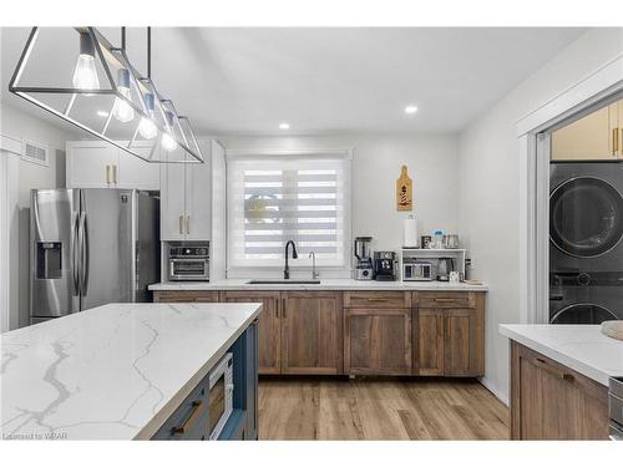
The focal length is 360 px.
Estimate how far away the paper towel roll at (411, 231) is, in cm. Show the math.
Opposite edges: (410, 214), (410, 248)
True size ≈ 35.7 cm
Size in pixels = 248 - 214 = 34 px
Distance from the camera = focal length × true size / size in pixels = 360 × 35.7 / 34 = 378.0 cm
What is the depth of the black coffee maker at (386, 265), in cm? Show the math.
Opposite edges: (384, 251), (384, 280)
True size ≈ 30.7 cm
Size in pixels = 280 - 251 = 29 px
Distance from the camera = focal length × true size / size in pixels = 360 × 30.7 / 29 = 381.1 cm
